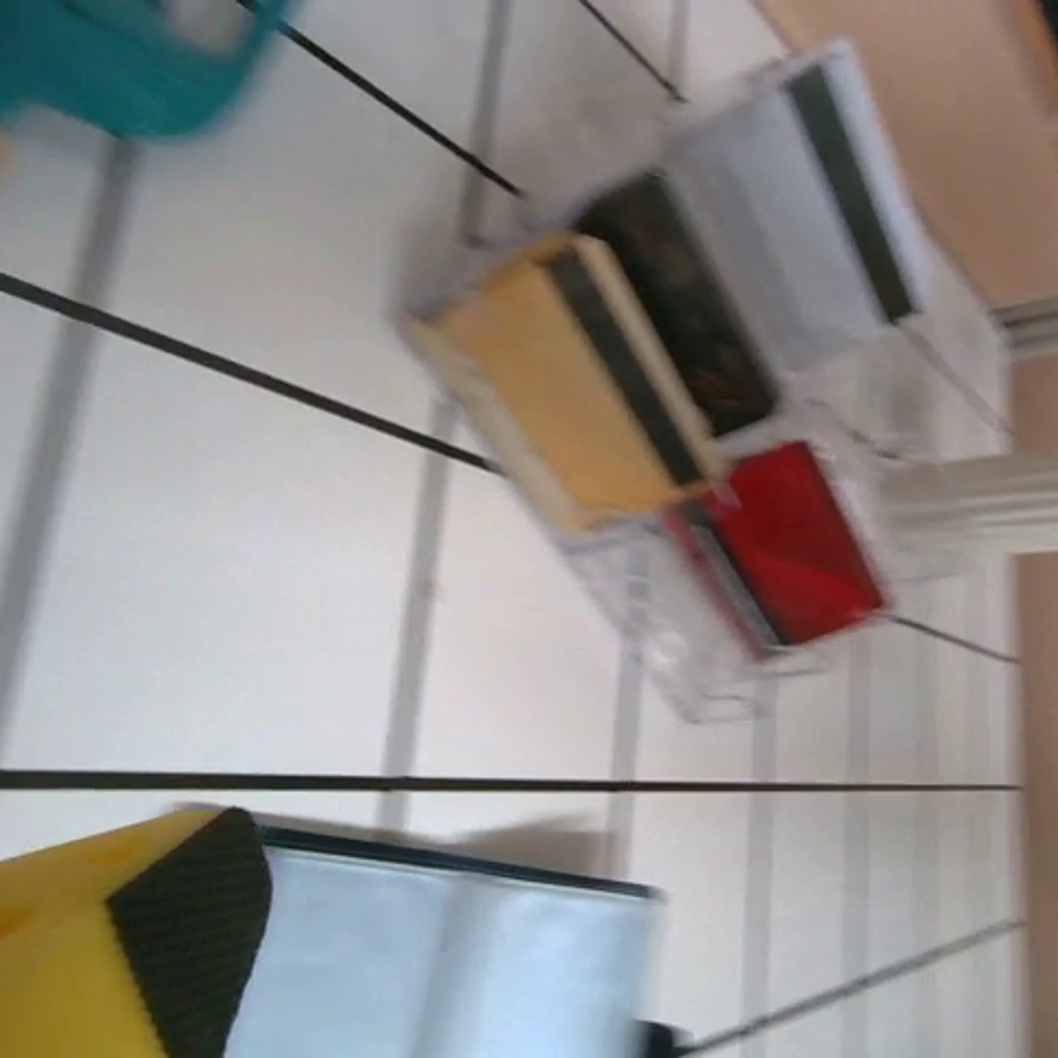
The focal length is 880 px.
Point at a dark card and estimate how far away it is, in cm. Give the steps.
Location: (671, 298)
Edges: (611, 190), (764, 416)
Apparent span = sqrt((764 - 611)^2 + (416 - 190)^2) = 273 px
Actual span: about 8.4 cm
Distance from the camera = focal length * actual span / apparent span = 880 * 8.4 / 273 = 27.1 cm
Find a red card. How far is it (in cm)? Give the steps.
Location: (803, 541)
Edges: (708, 592), (848, 517)
Apparent span = sqrt((848 - 708)^2 + (592 - 517)^2) = 159 px
Actual span: about 5.9 cm
Distance from the camera = focal length * actual span / apparent span = 880 * 5.9 / 159 = 32.7 cm
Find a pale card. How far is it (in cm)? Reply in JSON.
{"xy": [803, 186], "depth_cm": 26.9}
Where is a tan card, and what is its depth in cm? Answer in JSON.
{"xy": [560, 375], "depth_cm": 26.0}
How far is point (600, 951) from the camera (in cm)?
27.9
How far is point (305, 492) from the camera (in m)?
0.23
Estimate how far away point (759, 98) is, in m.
0.25
